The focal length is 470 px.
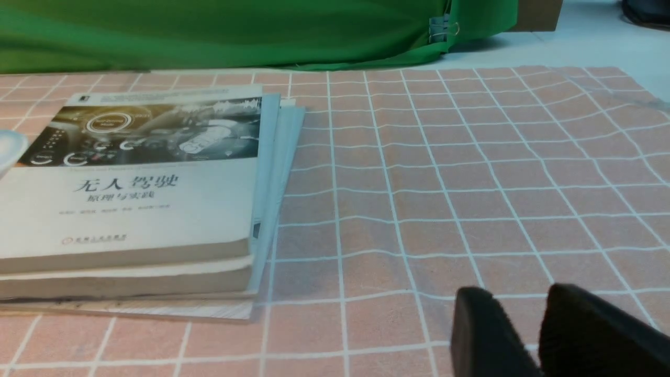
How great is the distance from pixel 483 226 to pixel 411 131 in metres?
0.138

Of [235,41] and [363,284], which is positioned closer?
[363,284]

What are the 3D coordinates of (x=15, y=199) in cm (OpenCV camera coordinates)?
(-20.4, 0.1, 29.5)

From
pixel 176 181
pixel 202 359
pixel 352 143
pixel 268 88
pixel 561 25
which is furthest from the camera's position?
pixel 561 25

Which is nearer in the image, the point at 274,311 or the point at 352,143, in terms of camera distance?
the point at 274,311

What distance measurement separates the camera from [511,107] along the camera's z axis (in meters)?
0.457

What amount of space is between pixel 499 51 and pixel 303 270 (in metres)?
0.416

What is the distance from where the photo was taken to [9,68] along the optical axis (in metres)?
0.541

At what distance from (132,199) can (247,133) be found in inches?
3.92

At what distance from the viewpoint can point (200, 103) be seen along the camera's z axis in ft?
1.307

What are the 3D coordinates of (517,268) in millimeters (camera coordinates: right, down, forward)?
(104, 43, 288)

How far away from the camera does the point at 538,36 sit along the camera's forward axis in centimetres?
59.6

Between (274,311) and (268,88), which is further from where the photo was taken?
(268,88)

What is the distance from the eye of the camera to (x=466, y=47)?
591 mm

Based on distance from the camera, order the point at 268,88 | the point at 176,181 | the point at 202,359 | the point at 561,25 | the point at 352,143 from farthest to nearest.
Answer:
1. the point at 561,25
2. the point at 268,88
3. the point at 352,143
4. the point at 176,181
5. the point at 202,359

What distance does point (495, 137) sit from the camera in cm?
41.4

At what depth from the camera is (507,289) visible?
27.5 centimetres

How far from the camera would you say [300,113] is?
1.471ft

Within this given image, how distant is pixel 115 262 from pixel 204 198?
61 millimetres

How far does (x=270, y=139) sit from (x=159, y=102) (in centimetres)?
11.4

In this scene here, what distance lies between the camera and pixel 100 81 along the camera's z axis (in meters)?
0.524

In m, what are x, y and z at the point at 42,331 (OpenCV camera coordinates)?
(-0.161, 0.072, 0.254)

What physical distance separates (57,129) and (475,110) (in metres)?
0.359
